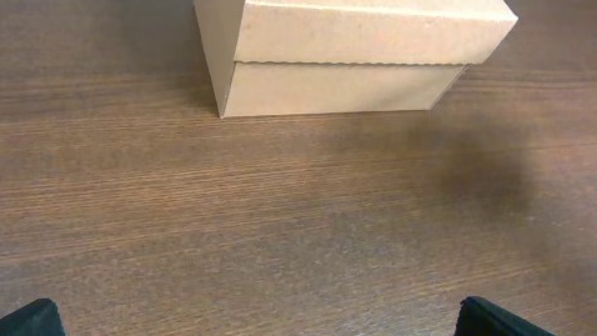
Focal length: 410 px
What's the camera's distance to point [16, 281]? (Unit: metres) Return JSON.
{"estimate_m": 0.198}

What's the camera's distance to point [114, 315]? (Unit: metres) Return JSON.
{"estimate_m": 0.204}

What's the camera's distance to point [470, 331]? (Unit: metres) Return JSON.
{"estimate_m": 0.093}

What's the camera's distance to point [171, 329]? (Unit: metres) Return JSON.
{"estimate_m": 0.210}

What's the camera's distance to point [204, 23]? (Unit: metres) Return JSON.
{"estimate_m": 0.319}

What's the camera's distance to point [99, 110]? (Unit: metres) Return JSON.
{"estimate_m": 0.269}

